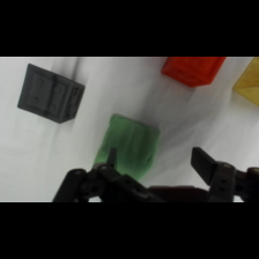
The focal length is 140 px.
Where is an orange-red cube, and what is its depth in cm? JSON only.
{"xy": [191, 68], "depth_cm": 16.6}
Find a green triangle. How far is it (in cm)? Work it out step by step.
Position in the image: (129, 145)
Edges: (104, 137), (153, 156)
Span in the image = sqrt((153 - 104)**2 + (156 - 137)**2) = 53 px
Physical span ~ 7.5 cm
Depth = focal length * physical span / span in the image = 140 * 7.5 / 53 = 19.8 cm
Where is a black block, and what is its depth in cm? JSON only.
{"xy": [49, 94], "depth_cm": 17.2}
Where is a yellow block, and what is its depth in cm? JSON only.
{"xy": [250, 87], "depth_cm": 19.0}
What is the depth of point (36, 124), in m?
0.227
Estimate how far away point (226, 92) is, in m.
0.221
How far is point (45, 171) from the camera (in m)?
0.244
